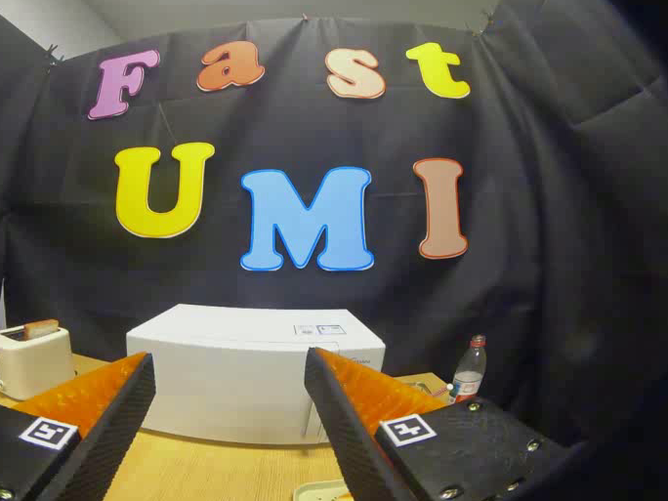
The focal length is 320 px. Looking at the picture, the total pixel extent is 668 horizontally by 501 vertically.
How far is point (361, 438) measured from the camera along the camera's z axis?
0.269 ft

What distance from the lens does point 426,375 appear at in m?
0.807

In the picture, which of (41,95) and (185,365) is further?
(41,95)

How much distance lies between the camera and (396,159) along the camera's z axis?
84.6cm

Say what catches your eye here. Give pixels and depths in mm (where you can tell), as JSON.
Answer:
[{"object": "cream toaster", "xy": [25, 361], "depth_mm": 364}, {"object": "pale wooden table", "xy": [202, 498]}, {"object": "clear plastic bottle", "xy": [470, 369]}, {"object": "boxy white microwave oven", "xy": [253, 373], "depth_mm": 426}]

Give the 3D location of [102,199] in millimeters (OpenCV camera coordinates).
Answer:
(-662, -167, 739)

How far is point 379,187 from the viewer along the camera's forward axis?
834mm

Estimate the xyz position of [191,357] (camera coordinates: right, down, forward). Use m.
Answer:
(-0.194, 0.185, 0.410)

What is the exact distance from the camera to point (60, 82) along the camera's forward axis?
2.378ft

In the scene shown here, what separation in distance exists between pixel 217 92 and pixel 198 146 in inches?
9.04

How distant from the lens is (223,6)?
5.149 feet

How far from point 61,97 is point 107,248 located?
0.748 m

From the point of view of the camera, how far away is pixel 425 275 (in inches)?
32.53

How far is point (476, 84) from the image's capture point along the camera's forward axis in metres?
0.900

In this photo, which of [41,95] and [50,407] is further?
[41,95]

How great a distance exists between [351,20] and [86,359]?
1.595 m

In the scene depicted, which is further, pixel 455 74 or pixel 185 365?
pixel 455 74

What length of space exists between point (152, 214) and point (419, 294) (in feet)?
2.487
